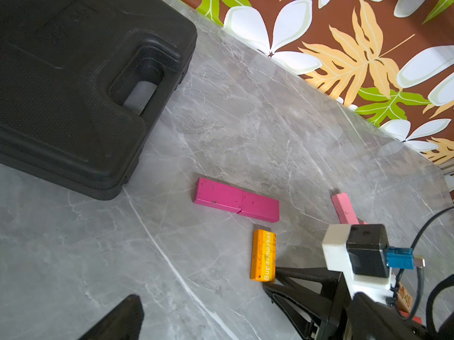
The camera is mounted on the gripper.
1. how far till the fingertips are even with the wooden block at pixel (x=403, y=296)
7.4 inches
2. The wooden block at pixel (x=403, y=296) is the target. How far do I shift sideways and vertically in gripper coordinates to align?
right 10.9 inches, down 9.4 inches
